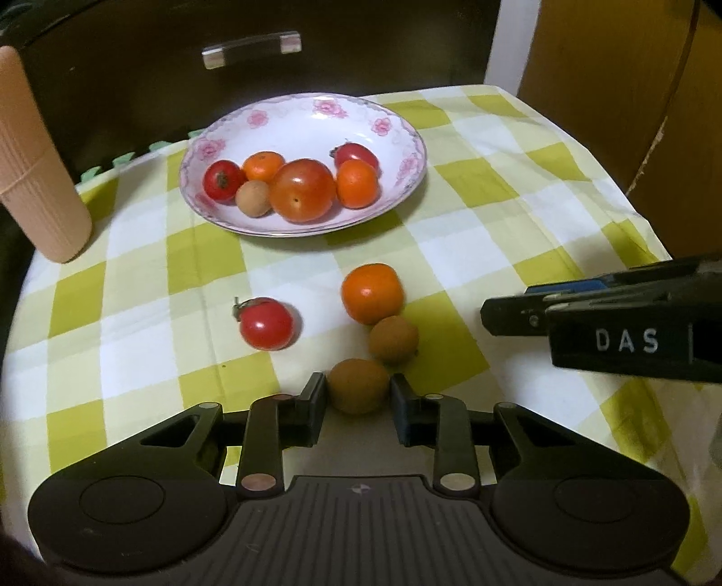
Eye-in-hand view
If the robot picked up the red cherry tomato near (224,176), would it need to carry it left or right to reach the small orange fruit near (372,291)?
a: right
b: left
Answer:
a
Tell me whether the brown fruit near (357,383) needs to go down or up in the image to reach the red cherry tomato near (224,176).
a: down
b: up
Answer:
b
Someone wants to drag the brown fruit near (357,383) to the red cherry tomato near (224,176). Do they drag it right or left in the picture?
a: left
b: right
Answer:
a
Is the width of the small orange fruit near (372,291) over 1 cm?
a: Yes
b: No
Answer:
a
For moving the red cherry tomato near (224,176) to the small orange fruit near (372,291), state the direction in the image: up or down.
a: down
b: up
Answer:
a
